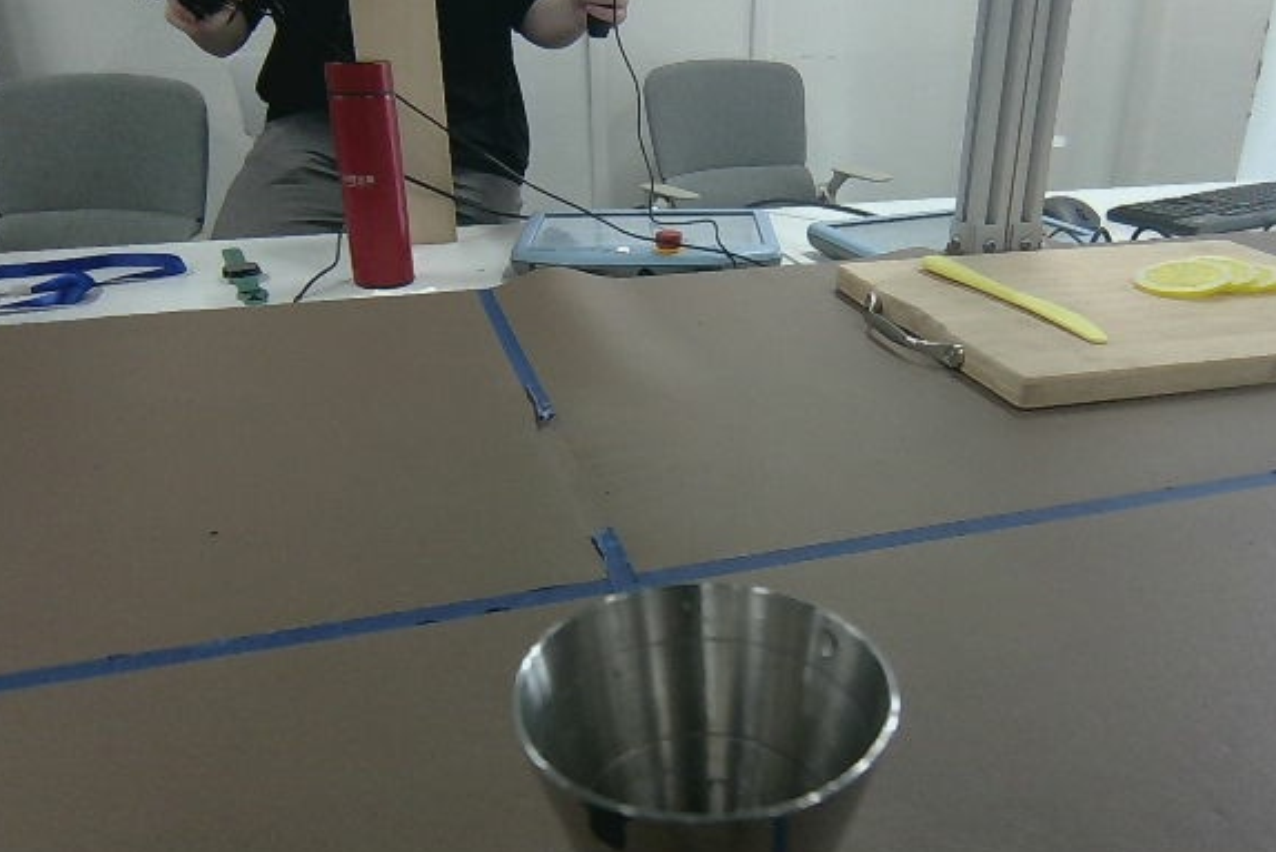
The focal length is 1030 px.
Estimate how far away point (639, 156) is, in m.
2.636
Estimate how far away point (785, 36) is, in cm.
264.0
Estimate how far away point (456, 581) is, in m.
0.373
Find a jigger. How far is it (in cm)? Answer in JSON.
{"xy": [705, 724], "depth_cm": 15.0}
